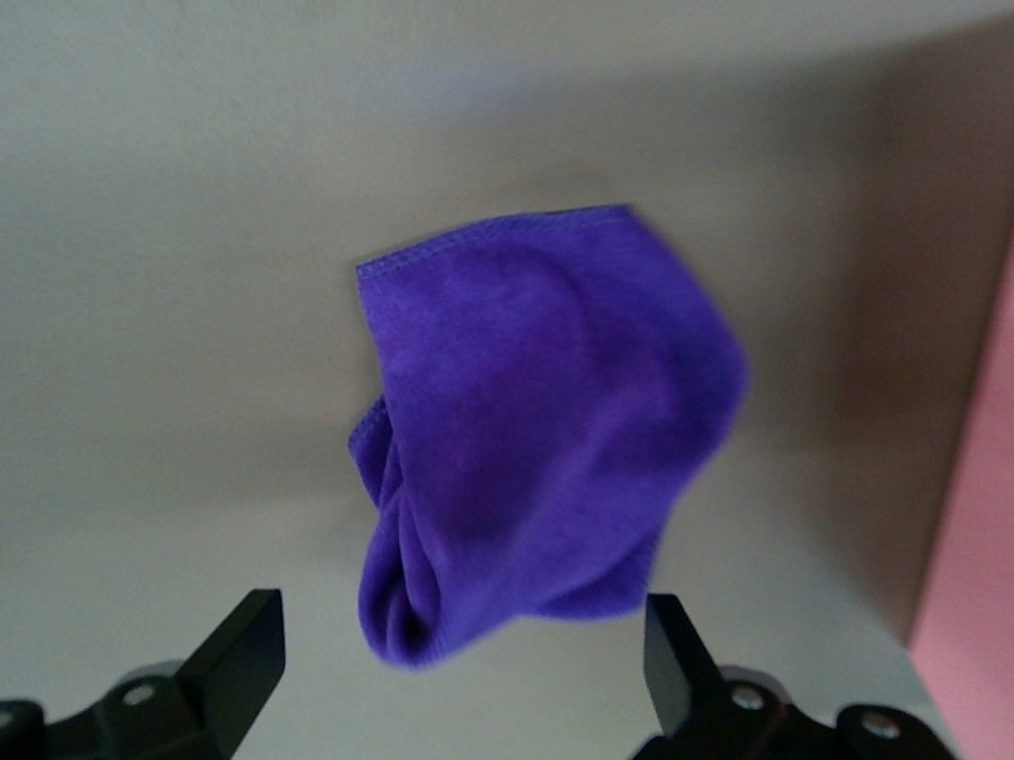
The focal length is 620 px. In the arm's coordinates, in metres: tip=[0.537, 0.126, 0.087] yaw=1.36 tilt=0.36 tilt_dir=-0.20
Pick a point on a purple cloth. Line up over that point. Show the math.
Purple cloth: at (541, 436)
Where the gripper would land: (476, 483)
Offset right in the image ≈ 0.023 m
Offset up in the image ≈ 0.011 m
Image right, in the arm's axes = (cos(yaw), sin(yaw)) = (cos(1.36), sin(1.36)) = (0.209, 0.978)
Image up, in the arm's axes = (-sin(yaw), cos(yaw)) = (-0.978, 0.209)
Move = offset right * image right + offset up * image up = 0.023 * (0.209, 0.978) + 0.011 * (-0.978, 0.209) = (-0.006, 0.025) m
New position = tip + move = (0.537, 0.126) + (-0.006, 0.025) = (0.531, 0.151) m
Distance to move = sqrt((-0.006)^2 + 0.025^2) = 0.026 m
Lined up already (within 0.02 m)? 0.026 >= 0.02, so no
